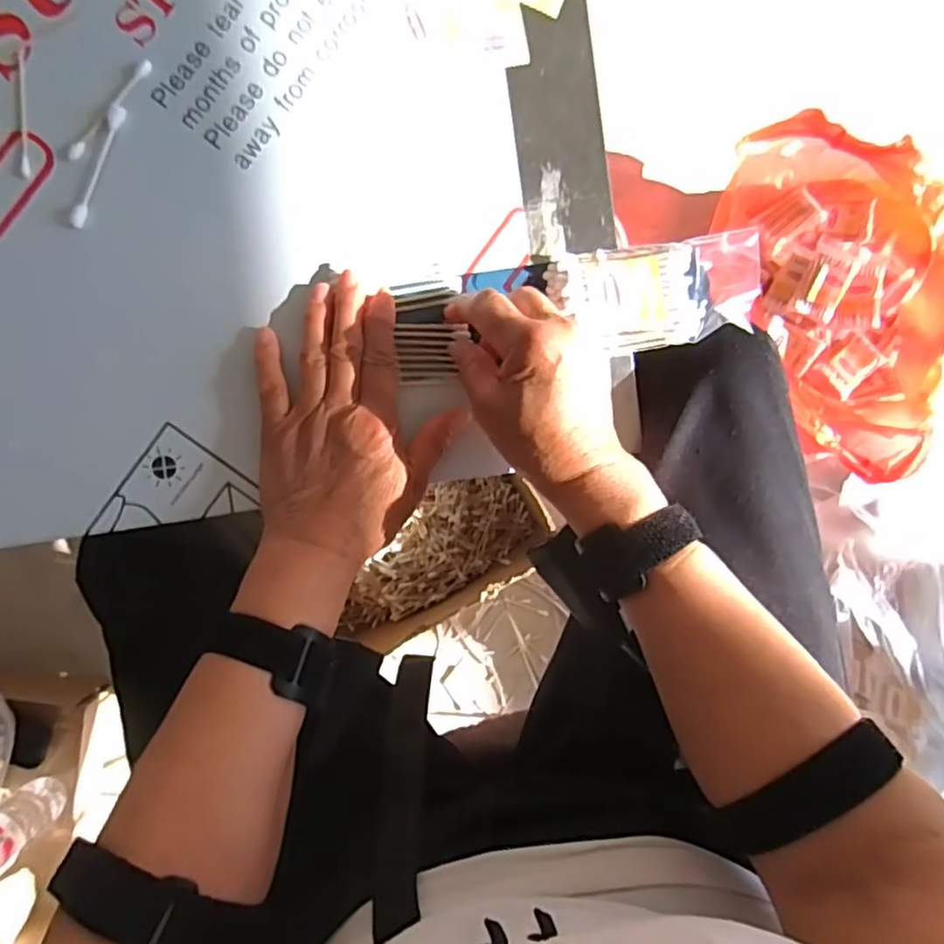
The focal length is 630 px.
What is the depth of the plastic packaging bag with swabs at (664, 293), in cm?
38.6
